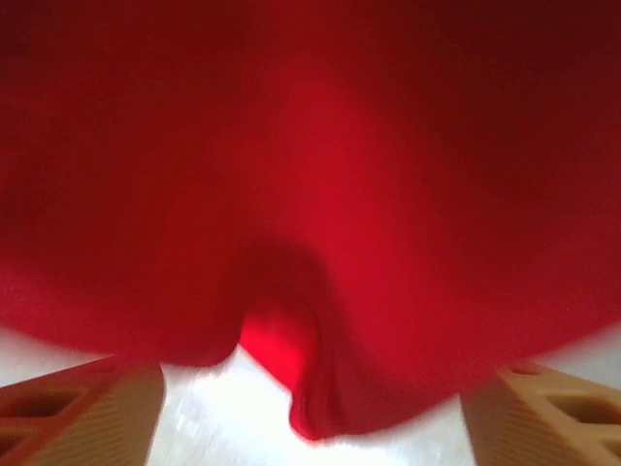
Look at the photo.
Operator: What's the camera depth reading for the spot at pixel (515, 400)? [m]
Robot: 0.070
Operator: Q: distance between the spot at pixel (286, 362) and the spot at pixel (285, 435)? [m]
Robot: 0.030
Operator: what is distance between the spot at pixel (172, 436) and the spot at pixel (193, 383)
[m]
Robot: 0.023
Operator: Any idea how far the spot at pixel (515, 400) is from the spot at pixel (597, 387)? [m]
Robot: 0.016
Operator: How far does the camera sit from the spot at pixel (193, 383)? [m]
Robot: 0.151
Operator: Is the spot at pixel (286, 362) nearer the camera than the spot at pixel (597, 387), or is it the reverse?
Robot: spot at pixel (597, 387)
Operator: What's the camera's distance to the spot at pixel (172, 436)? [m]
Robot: 0.152
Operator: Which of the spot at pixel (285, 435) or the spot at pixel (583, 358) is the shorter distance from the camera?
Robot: spot at pixel (583, 358)
